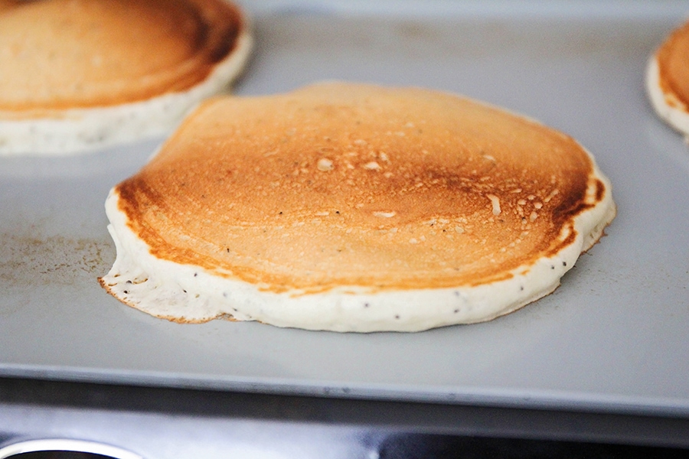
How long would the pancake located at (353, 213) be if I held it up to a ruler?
0.120 meters
